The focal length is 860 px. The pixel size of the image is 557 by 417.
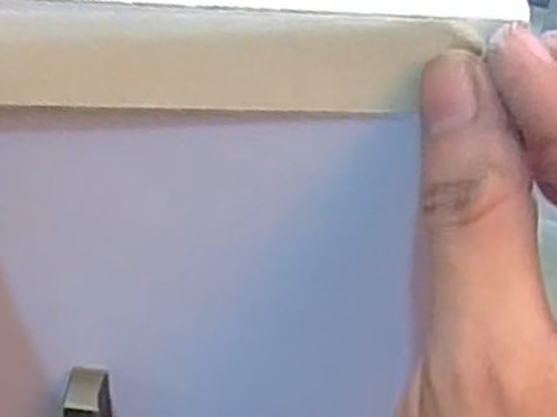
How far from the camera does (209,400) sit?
0.958ft

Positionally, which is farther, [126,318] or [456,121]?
[126,318]

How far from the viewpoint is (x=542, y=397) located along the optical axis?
17.4 cm

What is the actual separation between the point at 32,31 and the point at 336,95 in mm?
71

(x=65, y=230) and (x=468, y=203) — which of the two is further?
(x=65, y=230)

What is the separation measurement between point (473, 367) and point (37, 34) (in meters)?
0.12

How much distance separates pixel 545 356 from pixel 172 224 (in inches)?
4.30

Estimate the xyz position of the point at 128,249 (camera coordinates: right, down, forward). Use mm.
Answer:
(-44, 12, 252)

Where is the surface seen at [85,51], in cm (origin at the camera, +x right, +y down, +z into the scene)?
(-4.4, -3.6, 19.2)

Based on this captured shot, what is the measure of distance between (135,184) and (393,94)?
0.08m

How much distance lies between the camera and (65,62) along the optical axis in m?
0.19

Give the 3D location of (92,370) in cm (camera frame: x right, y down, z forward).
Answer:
(-6.0, 5.3, 27.7)

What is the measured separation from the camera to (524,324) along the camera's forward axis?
17.9 centimetres

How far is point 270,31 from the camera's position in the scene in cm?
19.3

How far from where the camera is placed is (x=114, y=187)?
0.24 metres

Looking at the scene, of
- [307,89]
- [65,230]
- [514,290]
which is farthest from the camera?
[65,230]

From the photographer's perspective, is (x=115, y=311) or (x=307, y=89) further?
(x=115, y=311)

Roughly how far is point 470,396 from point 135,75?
98 millimetres

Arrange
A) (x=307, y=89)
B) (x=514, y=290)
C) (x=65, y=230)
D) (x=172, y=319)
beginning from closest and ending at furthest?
1. (x=514, y=290)
2. (x=307, y=89)
3. (x=65, y=230)
4. (x=172, y=319)

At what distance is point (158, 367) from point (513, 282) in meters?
0.14

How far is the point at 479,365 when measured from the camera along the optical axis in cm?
17.7

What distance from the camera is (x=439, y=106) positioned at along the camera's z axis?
19.1cm

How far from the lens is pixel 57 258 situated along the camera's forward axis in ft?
0.83
